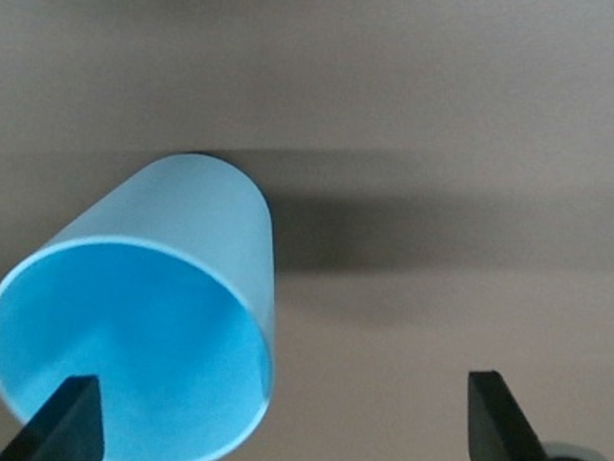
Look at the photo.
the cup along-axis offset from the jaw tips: 5.6 centimetres
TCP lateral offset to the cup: left: 4.5 centimetres
